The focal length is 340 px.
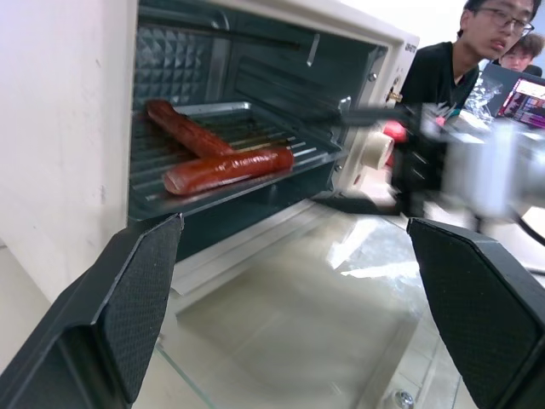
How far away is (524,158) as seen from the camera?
190 mm

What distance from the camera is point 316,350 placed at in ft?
0.784

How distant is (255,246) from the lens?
0.261 meters

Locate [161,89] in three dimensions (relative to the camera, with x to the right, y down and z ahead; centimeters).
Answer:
(-12.7, -13.3, 38.4)

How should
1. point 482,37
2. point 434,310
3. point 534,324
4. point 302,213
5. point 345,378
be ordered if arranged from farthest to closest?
point 482,37, point 302,213, point 345,378, point 434,310, point 534,324

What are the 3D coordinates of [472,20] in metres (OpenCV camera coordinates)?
(0.569, -0.529, 0.943)

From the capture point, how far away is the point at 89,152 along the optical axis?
0.127 metres

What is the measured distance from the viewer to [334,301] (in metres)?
0.285

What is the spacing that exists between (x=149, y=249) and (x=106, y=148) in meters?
0.062

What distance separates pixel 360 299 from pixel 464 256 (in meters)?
0.233

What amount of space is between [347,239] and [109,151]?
300 millimetres

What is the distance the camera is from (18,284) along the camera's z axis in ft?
0.715

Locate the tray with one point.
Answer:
(248, 144)

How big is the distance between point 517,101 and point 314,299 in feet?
4.292

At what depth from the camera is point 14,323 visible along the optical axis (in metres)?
0.198

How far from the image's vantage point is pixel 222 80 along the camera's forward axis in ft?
1.390

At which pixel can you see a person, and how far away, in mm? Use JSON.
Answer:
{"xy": [460, 51], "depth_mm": 978}

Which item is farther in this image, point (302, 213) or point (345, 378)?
point (302, 213)

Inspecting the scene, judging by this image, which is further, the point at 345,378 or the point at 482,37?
the point at 482,37
